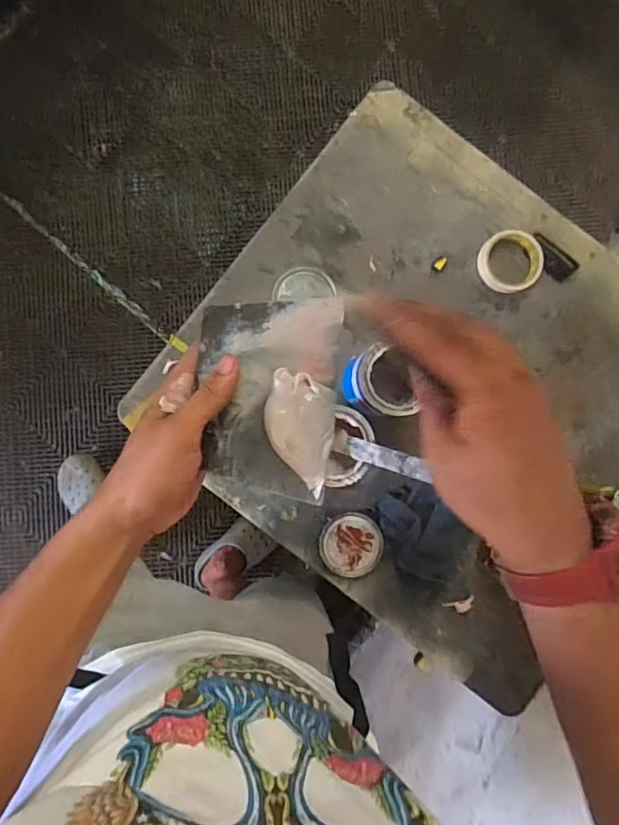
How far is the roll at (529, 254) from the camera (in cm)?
83.5
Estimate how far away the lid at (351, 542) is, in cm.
81.7
